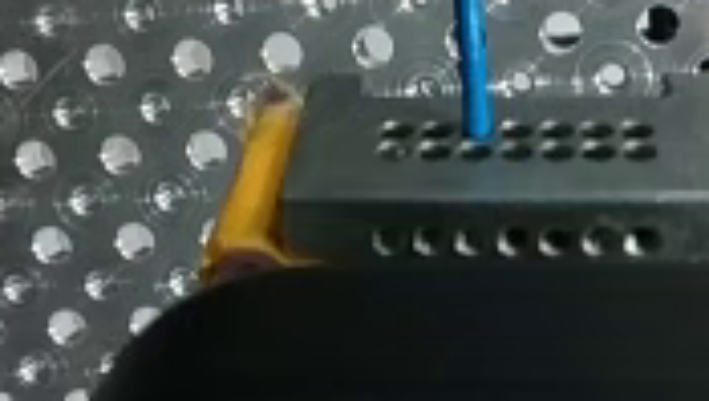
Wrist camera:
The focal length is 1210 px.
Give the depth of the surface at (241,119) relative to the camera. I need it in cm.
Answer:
27.2
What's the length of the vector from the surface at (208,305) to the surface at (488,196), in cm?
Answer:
3.4
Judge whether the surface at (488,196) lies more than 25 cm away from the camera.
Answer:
No
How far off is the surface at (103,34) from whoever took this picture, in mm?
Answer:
274
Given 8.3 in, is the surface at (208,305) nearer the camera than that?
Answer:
Yes
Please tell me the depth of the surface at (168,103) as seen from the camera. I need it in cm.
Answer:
27.6
